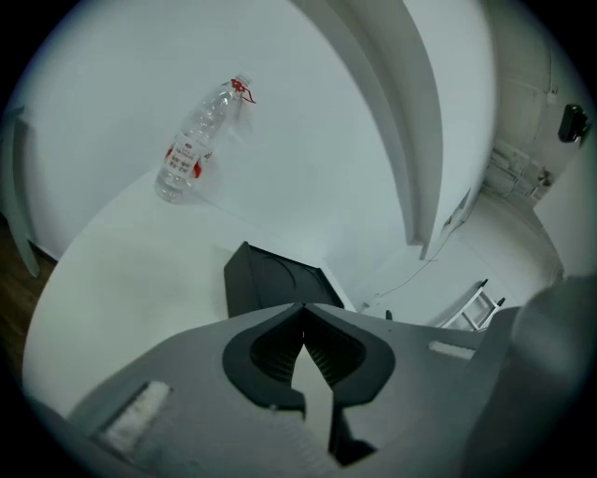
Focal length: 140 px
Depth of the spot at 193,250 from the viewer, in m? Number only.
0.219
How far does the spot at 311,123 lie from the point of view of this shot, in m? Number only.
0.318
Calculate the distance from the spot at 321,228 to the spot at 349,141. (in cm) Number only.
34.7
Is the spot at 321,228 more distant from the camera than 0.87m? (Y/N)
N
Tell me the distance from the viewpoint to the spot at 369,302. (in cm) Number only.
162.5
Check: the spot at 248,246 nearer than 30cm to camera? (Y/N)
Y
